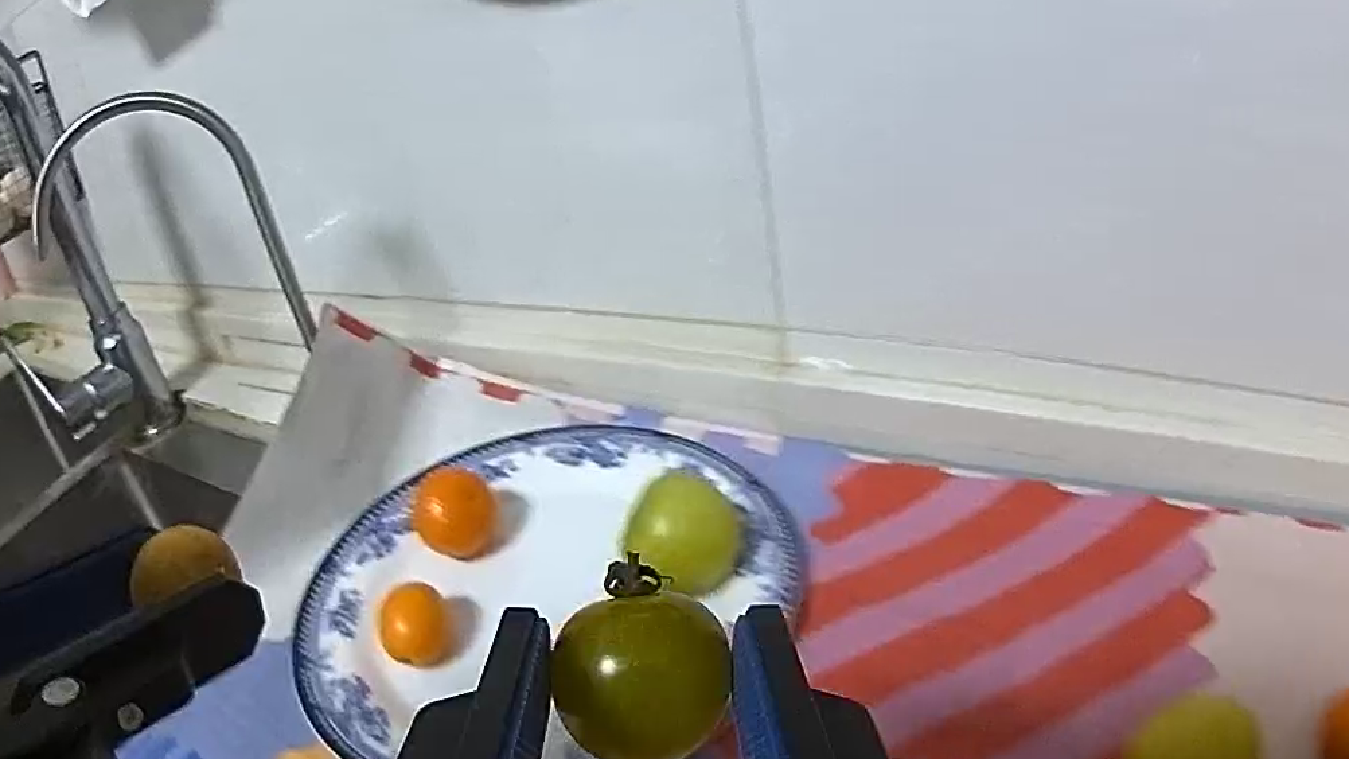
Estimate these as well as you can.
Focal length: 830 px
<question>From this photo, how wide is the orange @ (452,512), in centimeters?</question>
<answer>About 3.9 cm</answer>
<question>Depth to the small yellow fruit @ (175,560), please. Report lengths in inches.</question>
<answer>About 5.9 in</answer>
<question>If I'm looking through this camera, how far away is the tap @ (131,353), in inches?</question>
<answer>About 21.8 in</answer>
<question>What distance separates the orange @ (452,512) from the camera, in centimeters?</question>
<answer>About 36.3 cm</answer>
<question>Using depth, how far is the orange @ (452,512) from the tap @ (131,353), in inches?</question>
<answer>About 14.7 in</answer>
